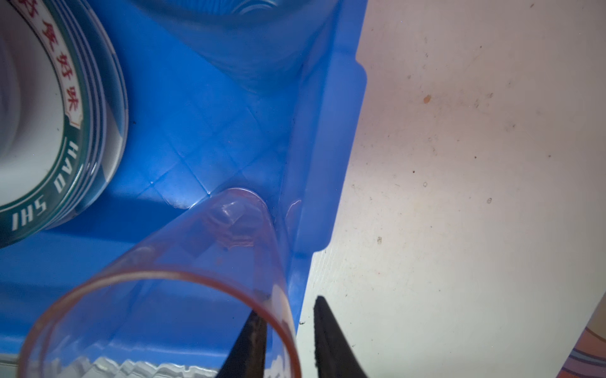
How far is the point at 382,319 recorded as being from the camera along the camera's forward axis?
0.804 feet

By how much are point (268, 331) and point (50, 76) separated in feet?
0.641

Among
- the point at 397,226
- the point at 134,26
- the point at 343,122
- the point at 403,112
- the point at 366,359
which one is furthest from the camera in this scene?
the point at 366,359

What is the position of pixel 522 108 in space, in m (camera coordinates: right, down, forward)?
(0.227, -0.073, 0.207)

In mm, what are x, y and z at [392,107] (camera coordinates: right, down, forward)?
(94, -70, 197)

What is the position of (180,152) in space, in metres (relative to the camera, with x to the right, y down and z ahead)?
(-0.097, -0.029, 0.185)

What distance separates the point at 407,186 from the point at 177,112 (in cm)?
22.5

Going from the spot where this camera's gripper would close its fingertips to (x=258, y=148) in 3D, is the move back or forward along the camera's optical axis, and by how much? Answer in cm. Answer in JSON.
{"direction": "forward", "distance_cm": 9.6}

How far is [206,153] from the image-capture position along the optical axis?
0.187m

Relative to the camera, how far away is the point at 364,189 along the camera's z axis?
211mm

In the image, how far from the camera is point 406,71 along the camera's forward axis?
0.191 meters

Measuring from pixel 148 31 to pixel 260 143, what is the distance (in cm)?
11.6

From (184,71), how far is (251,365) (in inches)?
7.54

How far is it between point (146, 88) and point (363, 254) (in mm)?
247

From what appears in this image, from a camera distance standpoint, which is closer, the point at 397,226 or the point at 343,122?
the point at 343,122

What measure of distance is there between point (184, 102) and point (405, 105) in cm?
19.7

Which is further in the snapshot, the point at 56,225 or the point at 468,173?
the point at 468,173

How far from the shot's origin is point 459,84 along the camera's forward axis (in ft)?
0.648

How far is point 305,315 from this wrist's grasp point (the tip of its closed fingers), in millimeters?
163

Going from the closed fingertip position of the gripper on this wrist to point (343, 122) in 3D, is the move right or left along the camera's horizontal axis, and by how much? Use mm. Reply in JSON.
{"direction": "right", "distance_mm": 26}

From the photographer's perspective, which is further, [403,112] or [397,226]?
[397,226]

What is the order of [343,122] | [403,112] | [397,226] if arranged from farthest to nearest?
[397,226]
[403,112]
[343,122]

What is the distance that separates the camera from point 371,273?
0.231 m

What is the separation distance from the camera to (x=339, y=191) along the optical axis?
108mm

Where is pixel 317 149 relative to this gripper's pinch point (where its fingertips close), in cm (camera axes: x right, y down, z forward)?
(1.4, -6.8, 0.8)

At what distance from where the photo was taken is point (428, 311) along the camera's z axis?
248 mm

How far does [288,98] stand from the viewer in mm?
183
